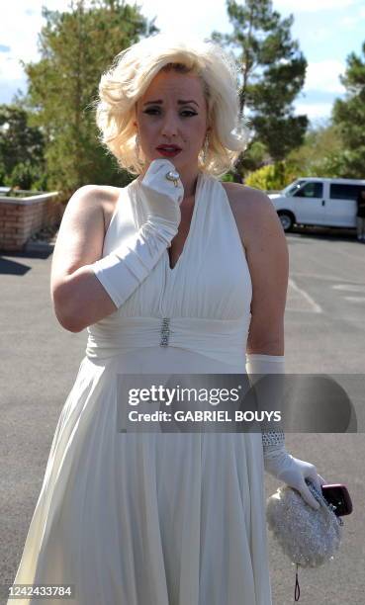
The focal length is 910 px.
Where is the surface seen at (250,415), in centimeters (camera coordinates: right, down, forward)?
(18, 31, 246)

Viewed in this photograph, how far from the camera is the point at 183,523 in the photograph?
228 centimetres

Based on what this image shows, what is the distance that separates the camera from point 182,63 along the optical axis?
7.88 ft

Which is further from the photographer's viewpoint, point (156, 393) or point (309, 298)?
point (309, 298)

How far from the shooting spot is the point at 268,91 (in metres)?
36.2

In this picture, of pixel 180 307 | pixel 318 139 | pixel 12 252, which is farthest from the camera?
pixel 318 139

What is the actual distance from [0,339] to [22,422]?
10.00ft

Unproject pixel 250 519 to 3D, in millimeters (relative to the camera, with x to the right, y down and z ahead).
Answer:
(176, 559, 2348)

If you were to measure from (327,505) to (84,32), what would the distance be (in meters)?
23.7

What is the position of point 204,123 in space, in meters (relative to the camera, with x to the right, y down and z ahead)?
(0.06, -0.49, 2.48)

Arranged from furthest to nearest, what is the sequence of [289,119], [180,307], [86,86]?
[289,119]
[86,86]
[180,307]

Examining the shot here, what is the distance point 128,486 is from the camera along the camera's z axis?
2293 mm

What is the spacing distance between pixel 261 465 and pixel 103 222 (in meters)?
0.77

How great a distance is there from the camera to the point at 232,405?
2.43 m

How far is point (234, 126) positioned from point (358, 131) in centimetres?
3347

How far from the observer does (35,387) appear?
7.20m

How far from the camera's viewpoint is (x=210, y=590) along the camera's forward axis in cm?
228

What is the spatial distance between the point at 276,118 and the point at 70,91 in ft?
46.1

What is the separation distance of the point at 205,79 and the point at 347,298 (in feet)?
38.6

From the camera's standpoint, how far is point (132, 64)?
2.41 m

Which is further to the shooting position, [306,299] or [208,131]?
[306,299]

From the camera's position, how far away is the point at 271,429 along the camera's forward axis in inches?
97.9

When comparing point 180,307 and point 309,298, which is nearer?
point 180,307
